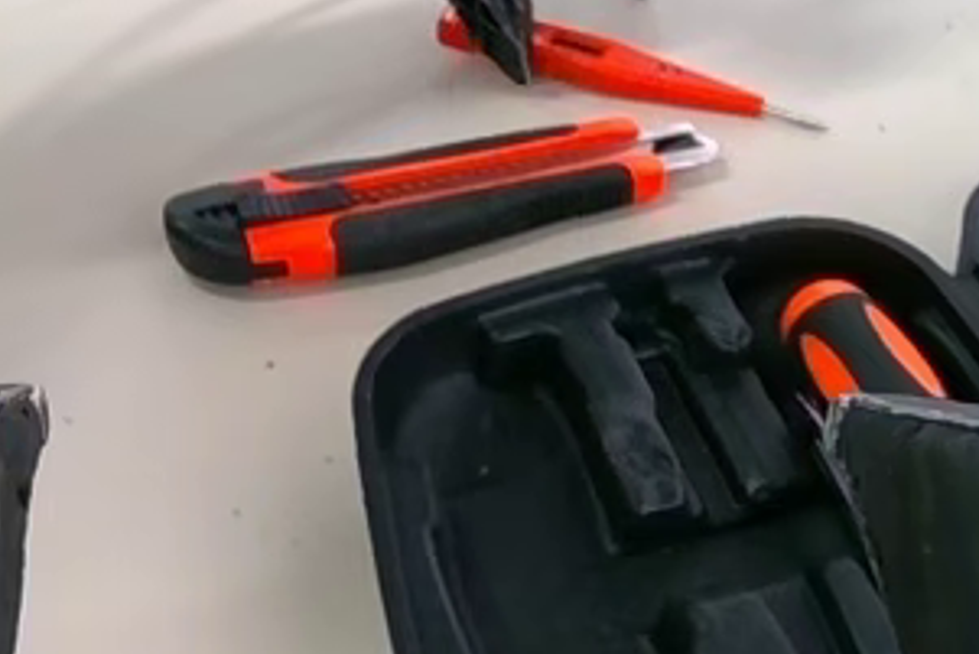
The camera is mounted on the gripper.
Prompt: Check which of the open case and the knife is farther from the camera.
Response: the knife

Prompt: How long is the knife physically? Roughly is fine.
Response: about 0.15 metres

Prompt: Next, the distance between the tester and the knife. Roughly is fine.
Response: about 0.09 metres

